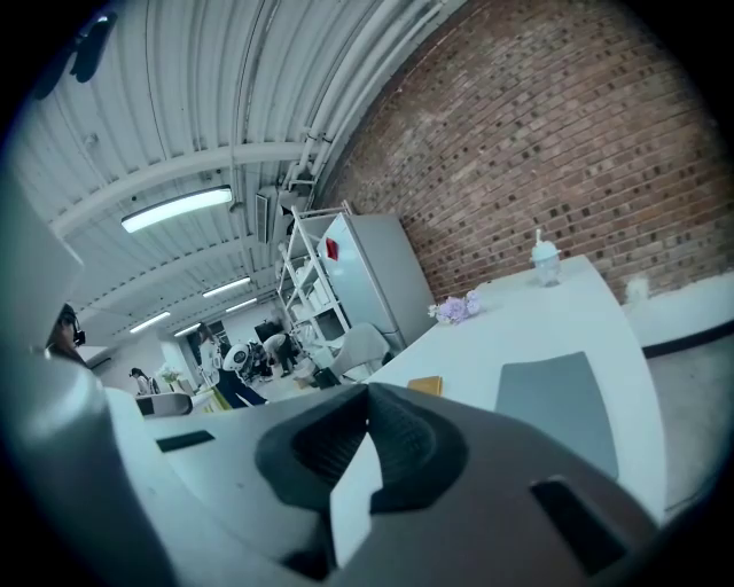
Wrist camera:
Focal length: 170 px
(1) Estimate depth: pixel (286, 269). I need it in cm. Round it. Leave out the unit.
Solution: 266
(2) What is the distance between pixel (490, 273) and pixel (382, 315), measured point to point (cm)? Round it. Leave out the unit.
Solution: 82
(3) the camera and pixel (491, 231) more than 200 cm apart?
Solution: no
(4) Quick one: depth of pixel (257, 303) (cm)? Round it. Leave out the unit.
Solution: 404
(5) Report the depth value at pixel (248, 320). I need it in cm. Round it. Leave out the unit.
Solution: 386
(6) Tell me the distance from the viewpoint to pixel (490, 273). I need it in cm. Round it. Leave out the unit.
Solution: 107
